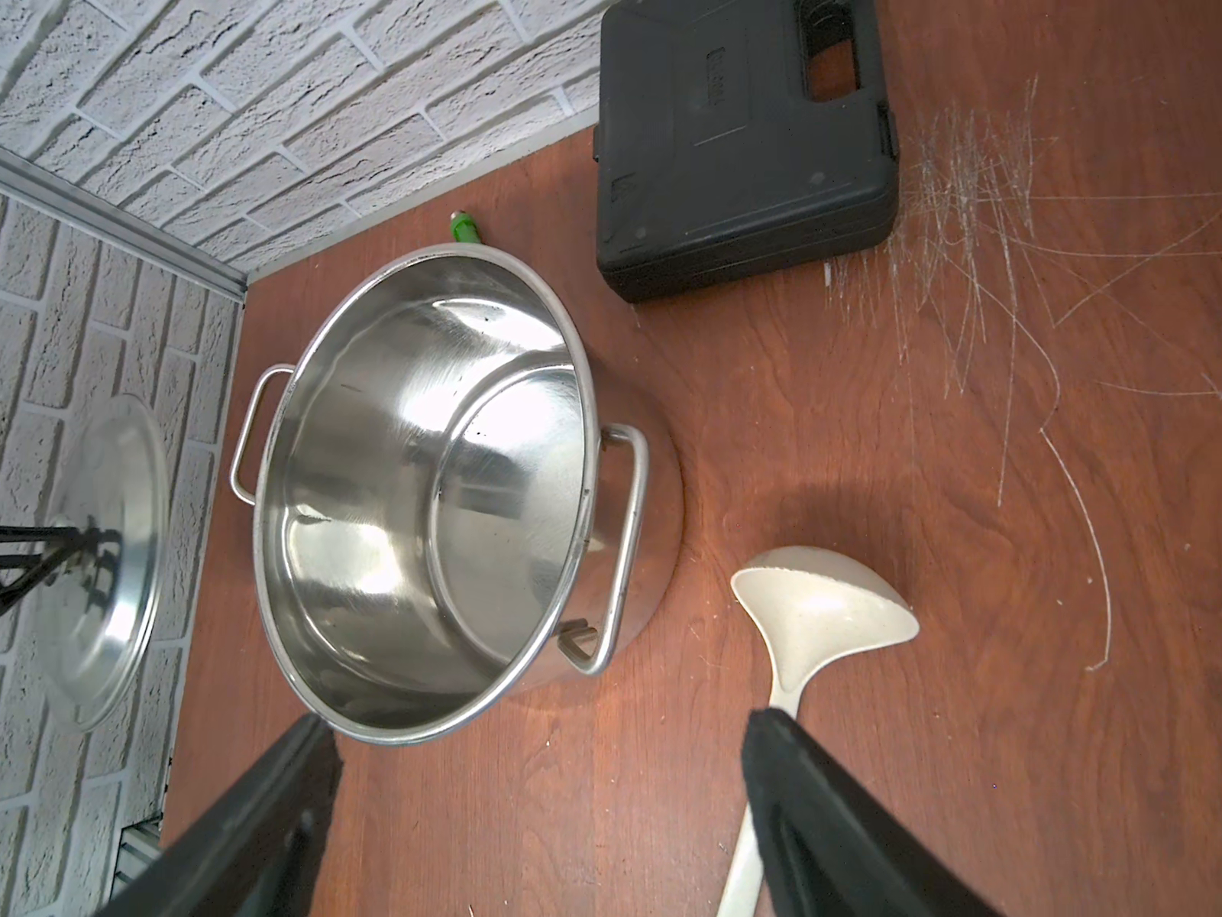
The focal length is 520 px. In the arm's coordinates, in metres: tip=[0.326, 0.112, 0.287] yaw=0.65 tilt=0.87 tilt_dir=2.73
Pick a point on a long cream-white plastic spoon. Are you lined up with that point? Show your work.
Long cream-white plastic spoon: at (825, 613)
Going straight down, the gripper lands at: (766, 644)
Error right in the picture: about 0.037 m
Error up in the picture: about 0.019 m
Picture right, in the arm's axes = (cos(yaw), sin(yaw)) = (cos(0.65), sin(0.65)) = (0.796, 0.605)
Picture up, in the arm's axes = (-sin(yaw), cos(yaw)) = (-0.605, 0.796)
Move = error right * picture right + error up * picture up = 0.037 * (0.796, 0.605) + 0.019 * (-0.605, 0.796) = (0.018, 0.038) m
Goal = tip + move = (0.326, 0.112) + (0.018, 0.038) = (0.344, 0.150) m
Distance to move = sqrt(0.018^2 + 0.038^2) = 0.042 m
Lined up (within 0.02 m)? 0.042 >= 0.02, so no
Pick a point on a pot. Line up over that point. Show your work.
Pot: at (470, 498)
Going straight down, the gripper lands at: (766, 644)
Error right in the picture: about -0.238 m
Error up in the picture: about 0.107 m
Picture right, in the arm's axes = (cos(yaw), sin(yaw)) = (cos(0.65), sin(0.65)) = (0.796, 0.605)
Picture up, in the arm's axes = (-sin(yaw), cos(yaw)) = (-0.605, 0.796)
Move = error right * picture right + error up * picture up = -0.238 * (0.796, 0.605) + 0.107 * (-0.605, 0.796) = (-0.254, -0.059) m
Goal = tip + move = (0.326, 0.112) + (-0.254, -0.059) = (0.072, 0.053) m
Distance to move = sqrt((-0.254)^2 + (-0.059)^2) = 0.261 m
Lined up before the move (within 0.02 m)? 0.261 >= 0.02, so no
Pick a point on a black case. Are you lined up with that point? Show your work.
Black case: at (749, 179)
Going straight down, the gripper lands at: (766, 644)
Error right in the picture: about 0.026 m, ignoring height (the point only appears left of the landing spot because of the viewpoint)
Error up in the picture: about 0.265 m
Picture right, in the arm's axes = (cos(yaw), sin(yaw)) = (cos(0.65), sin(0.65)) = (0.796, 0.605)
Picture up, in the arm's axes = (-sin(yaw), cos(yaw)) = (-0.605, 0.796)
Move = error right * picture right + error up * picture up = 0.026 * (0.796, 0.605) + 0.265 * (-0.605, 0.796) = (-0.140, 0.227) m
Goal = tip + move = (0.326, 0.112) + (-0.140, 0.227) = (0.186, 0.339) m
Distance to move = sqrt((-0.140)^2 + 0.227^2) = 0.267 m
Lined up (within 0.02 m)? 0.267 >= 0.02, so no
